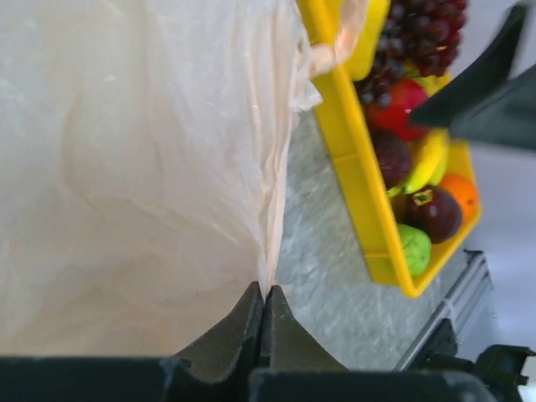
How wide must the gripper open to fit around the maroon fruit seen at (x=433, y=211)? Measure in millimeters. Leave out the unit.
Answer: 78
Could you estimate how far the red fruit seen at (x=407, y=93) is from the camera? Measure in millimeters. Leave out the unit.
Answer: 466
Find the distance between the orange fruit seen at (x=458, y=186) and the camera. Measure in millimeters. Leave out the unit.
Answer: 541
